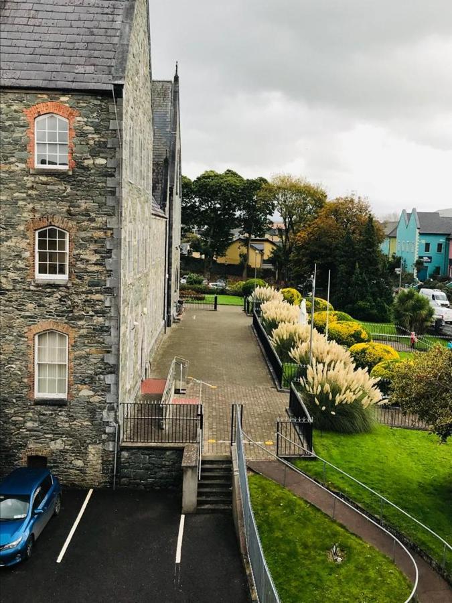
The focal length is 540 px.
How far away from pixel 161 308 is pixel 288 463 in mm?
18524

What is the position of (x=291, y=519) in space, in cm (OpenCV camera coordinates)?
(173, 575, 1414)

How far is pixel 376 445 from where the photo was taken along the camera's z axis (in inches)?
760

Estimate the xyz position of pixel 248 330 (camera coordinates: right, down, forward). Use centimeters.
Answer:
(167, 214, 3934)

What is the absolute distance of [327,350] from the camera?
2386cm

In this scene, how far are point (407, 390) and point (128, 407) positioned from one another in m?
8.49

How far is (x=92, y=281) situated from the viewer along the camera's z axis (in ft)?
52.0

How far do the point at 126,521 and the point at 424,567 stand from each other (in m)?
7.64

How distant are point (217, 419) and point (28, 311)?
809 centimetres

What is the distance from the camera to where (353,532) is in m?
13.7

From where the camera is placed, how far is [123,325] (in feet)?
54.9

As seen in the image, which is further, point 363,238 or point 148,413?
point 363,238

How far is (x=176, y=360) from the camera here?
2797cm

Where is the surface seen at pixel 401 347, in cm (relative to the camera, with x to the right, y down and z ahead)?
(1208, 316, 3691)

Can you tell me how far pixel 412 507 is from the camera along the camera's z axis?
15.0 metres

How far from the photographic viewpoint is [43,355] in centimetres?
1622

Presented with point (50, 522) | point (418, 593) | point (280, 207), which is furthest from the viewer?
point (280, 207)

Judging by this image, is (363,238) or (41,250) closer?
(41,250)

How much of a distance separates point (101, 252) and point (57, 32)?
7.09 m

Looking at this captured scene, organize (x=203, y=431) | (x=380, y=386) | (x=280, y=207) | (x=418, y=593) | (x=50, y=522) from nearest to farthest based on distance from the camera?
(x=418, y=593) < (x=50, y=522) < (x=203, y=431) < (x=380, y=386) < (x=280, y=207)

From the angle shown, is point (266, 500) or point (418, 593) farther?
point (266, 500)

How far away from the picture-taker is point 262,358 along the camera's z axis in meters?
30.4

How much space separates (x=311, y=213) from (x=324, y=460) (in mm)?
53226
